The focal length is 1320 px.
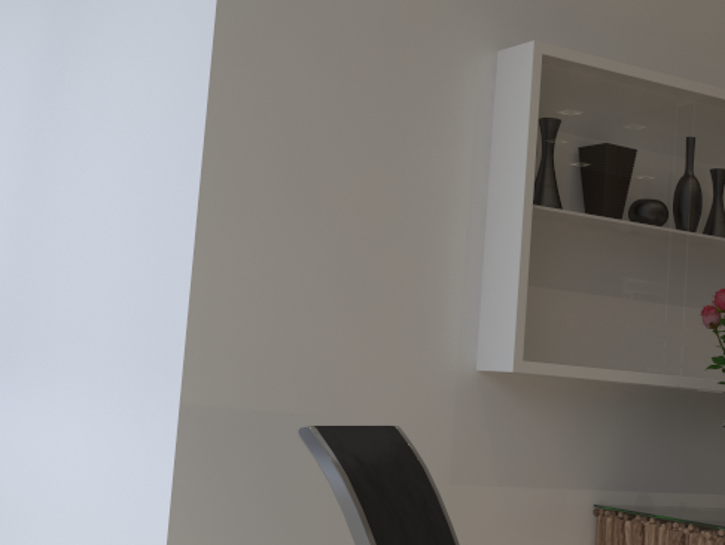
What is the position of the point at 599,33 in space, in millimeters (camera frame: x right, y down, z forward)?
(722, -729, 4012)

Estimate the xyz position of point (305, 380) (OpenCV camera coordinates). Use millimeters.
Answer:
(-147, 280, 3442)

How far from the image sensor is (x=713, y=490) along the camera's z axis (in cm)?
418

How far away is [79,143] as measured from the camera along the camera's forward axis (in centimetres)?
416

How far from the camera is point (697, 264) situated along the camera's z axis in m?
3.95

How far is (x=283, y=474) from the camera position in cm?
340

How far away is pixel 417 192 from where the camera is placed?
3.64m

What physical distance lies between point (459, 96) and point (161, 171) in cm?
87

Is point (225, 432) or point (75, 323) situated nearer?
point (225, 432)

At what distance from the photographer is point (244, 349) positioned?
11.0ft

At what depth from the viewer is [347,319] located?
3.52 meters

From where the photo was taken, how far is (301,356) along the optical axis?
3.44 m

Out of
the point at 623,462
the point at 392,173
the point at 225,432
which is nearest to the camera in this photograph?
the point at 225,432

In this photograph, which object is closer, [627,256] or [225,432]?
[225,432]

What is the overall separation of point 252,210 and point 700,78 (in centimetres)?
167

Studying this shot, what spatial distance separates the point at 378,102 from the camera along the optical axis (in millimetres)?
3591

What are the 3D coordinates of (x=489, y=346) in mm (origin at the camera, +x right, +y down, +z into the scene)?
(353, 205, 3684)

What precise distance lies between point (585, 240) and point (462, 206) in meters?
0.36

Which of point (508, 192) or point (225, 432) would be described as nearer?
point (225, 432)

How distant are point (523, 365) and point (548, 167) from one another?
1.82 feet

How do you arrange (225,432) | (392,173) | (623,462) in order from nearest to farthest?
(225,432) → (392,173) → (623,462)

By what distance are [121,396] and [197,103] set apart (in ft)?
2.74

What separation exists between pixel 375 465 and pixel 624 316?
3.89ft
